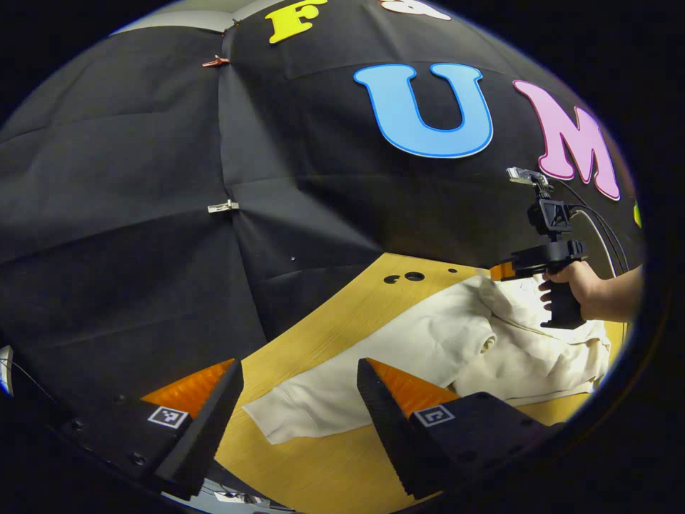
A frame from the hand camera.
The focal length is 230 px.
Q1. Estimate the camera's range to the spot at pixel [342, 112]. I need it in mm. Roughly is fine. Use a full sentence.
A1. The spot at pixel [342, 112] has a depth from the camera of 498 millimetres.

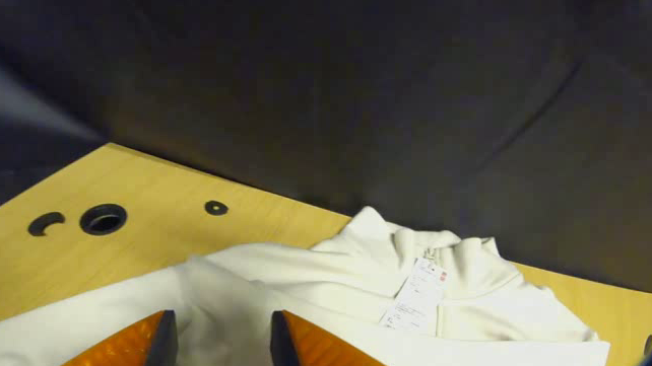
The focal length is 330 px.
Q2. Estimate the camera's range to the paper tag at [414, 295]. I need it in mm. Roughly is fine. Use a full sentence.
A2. The paper tag at [414, 295] has a depth from the camera of 238 millimetres.

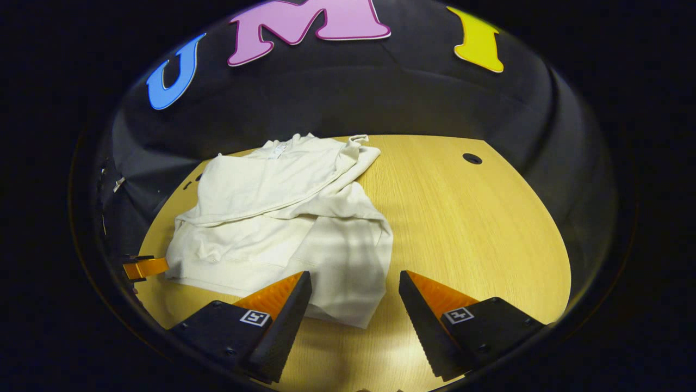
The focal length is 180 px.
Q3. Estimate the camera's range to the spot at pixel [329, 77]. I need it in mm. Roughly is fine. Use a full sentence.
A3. The spot at pixel [329, 77] has a depth from the camera of 307 millimetres.

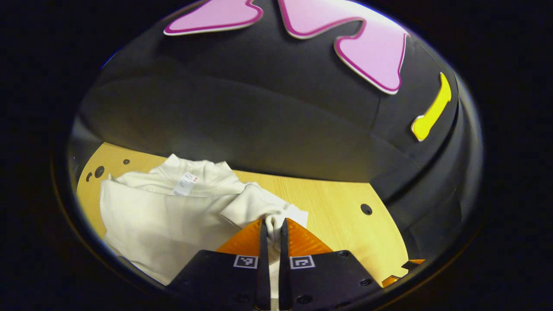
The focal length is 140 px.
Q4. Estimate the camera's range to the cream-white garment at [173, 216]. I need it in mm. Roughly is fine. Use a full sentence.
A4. The cream-white garment at [173, 216] has a depth from the camera of 177 millimetres.

